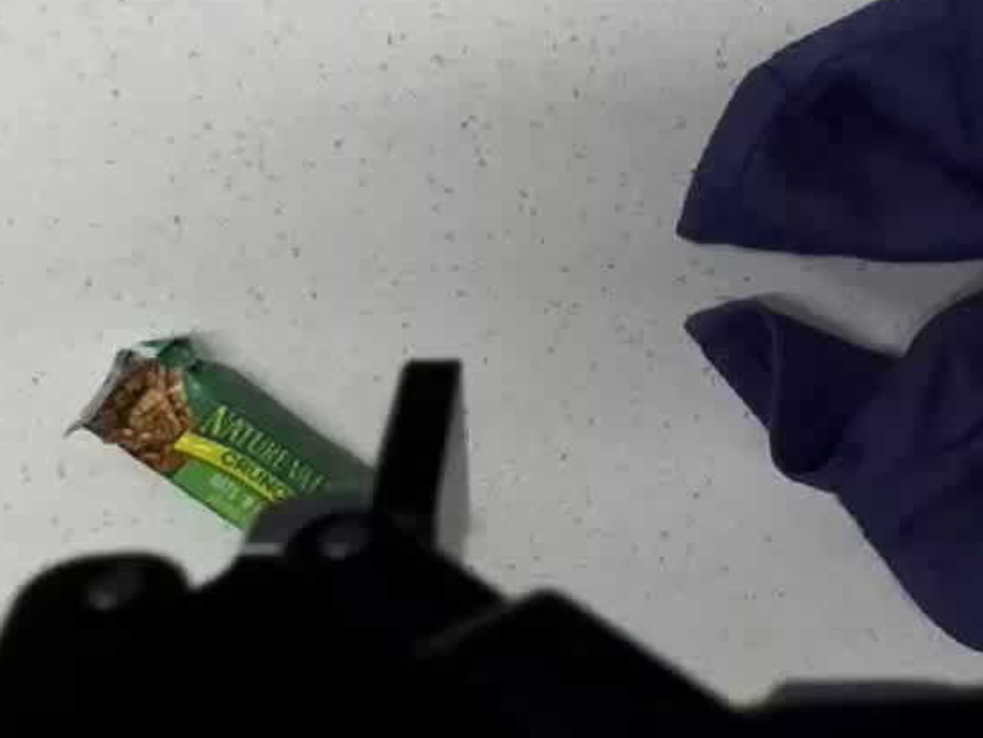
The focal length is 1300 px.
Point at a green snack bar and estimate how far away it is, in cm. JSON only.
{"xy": [175, 411], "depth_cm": 44.7}
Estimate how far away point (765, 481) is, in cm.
47.9
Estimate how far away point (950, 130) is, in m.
0.396
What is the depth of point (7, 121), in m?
0.429
